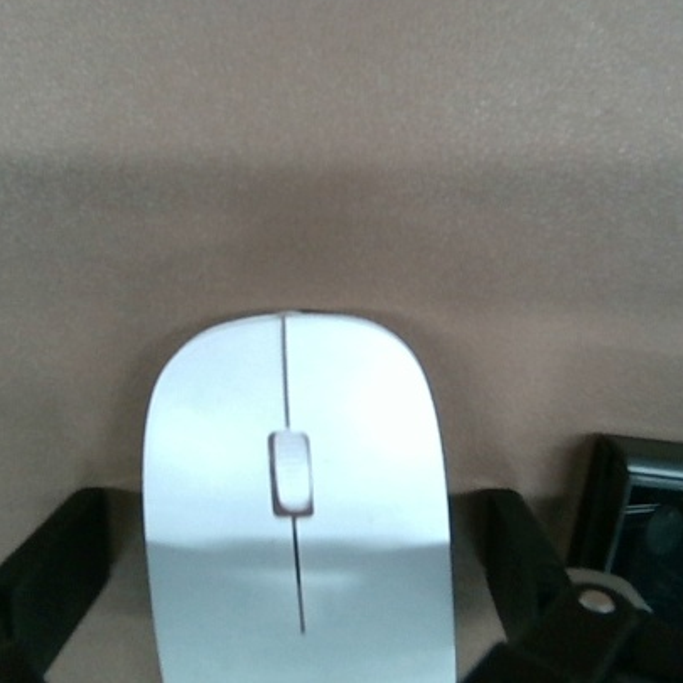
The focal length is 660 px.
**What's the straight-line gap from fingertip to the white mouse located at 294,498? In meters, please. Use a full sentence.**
The straight-line distance between the gripper tips and the white mouse located at 294,498 is 0.053 m.

